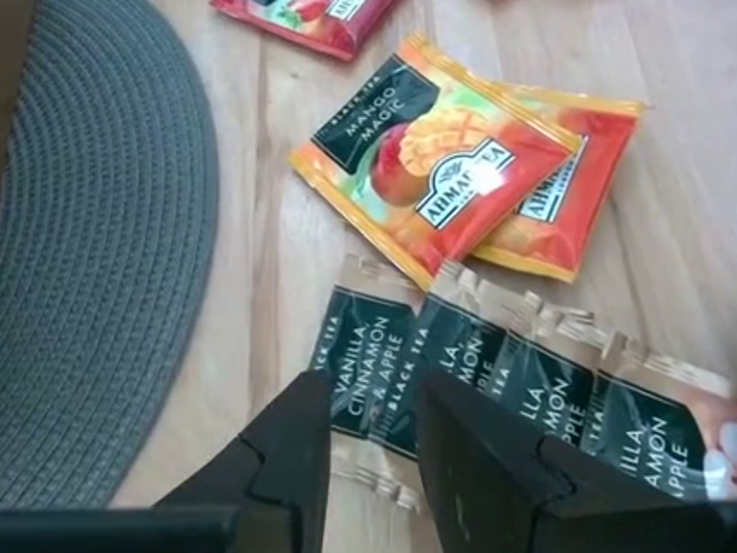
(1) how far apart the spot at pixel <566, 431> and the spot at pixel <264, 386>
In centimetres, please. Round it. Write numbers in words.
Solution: Nine centimetres.
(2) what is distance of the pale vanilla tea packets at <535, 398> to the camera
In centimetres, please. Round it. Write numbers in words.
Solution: Fourteen centimetres.
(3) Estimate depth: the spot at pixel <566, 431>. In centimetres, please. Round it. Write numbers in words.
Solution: Fourteen centimetres.
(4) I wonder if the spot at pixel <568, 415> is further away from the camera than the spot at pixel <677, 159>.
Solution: Nope.
